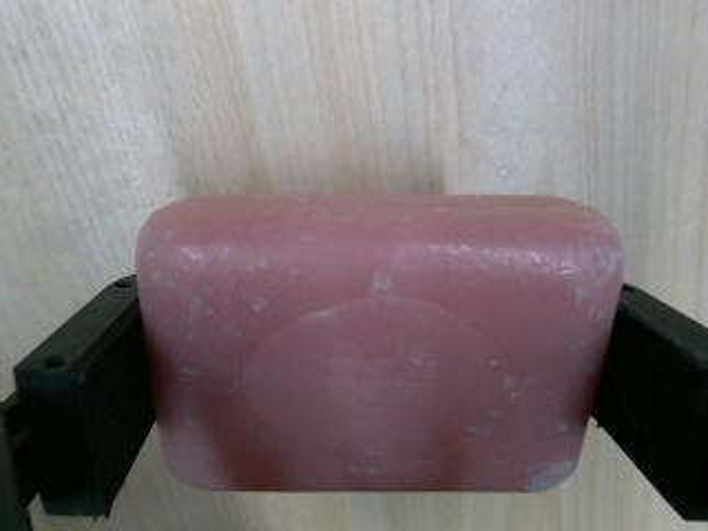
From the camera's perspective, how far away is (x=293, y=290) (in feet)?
0.218

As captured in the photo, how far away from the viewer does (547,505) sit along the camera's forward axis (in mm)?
163

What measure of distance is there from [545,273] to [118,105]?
9.8cm

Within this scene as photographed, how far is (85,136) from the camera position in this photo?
109 millimetres

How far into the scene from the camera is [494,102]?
117 millimetres

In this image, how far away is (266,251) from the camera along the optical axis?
0.216ft

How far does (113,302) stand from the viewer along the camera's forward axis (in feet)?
0.252

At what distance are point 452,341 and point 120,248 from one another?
9.0cm

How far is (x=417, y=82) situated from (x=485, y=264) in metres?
0.063

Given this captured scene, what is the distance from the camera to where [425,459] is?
7.6 centimetres

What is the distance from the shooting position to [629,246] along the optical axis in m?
0.134

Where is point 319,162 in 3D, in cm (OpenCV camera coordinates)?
(-0.9, -2.5, 11.7)

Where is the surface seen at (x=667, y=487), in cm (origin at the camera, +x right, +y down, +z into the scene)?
(4.4, 3.1, 7.0)

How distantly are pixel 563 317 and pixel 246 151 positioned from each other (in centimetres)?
7.9

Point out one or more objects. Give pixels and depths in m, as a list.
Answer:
- pink soap bar (377, 341): 0.069 m

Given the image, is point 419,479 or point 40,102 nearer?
point 419,479

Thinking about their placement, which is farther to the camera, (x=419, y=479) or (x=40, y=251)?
(x=40, y=251)
